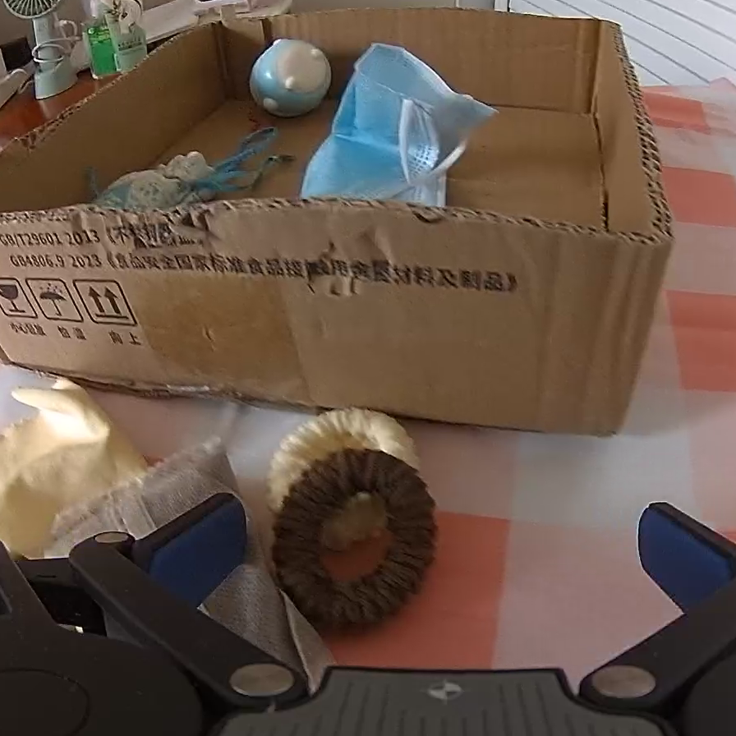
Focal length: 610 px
- Measuring distance in pixels from the image's bottom edge, which of the brown scrunchie or the blue face mask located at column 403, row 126 is farther?
A) the blue face mask
B) the brown scrunchie
- A
- Counting pixel rows from the top of the image, which of the blue face mask or the brown scrunchie has the lower row index?
A) the blue face mask
B) the brown scrunchie
- A
- For the yellow cloth located at column 65, row 456 to come late in a sideways sweep across the picture, which side should the sweep start on, right or left?
A) right
B) left
- A
